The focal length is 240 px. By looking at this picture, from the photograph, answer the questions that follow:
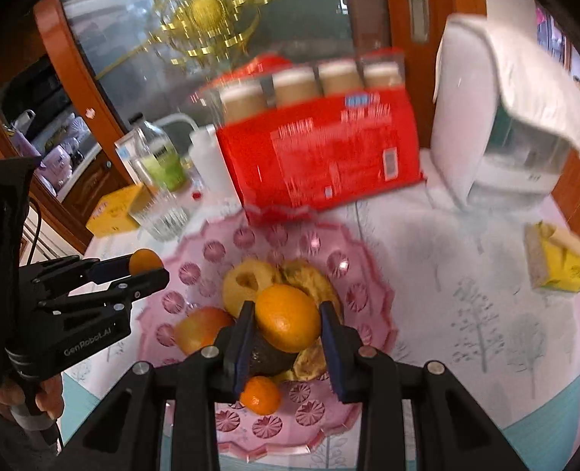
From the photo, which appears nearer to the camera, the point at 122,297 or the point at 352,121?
the point at 122,297

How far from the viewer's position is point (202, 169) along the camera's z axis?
14.75 inches

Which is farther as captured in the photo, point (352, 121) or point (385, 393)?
point (352, 121)

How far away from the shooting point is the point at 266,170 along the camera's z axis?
0.934 ft

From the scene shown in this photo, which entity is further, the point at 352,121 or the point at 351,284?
the point at 352,121

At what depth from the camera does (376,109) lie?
10.19 inches

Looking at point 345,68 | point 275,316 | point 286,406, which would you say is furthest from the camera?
point 345,68

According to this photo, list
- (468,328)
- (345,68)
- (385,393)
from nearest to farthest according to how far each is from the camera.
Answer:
(385,393) < (468,328) < (345,68)

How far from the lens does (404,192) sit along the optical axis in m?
0.346

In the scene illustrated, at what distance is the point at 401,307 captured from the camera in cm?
24.7

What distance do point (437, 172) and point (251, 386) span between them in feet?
1.439

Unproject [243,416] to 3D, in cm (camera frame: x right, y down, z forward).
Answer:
(-4.5, 17.5, 17.4)

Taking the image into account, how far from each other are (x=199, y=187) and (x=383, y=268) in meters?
0.373

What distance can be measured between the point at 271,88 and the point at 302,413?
0.355 meters

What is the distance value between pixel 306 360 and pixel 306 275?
8.7 centimetres

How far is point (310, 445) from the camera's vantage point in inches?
4.97

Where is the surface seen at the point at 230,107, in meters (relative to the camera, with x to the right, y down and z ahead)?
(-0.073, -0.159, 0.252)

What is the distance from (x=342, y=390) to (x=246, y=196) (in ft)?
0.905

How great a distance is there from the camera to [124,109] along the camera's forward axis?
388 mm

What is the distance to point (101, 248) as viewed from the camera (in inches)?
16.63

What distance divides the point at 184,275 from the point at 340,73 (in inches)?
13.01

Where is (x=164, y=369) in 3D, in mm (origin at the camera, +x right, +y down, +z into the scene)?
(-48, 50, 69)

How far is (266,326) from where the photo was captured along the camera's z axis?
106mm
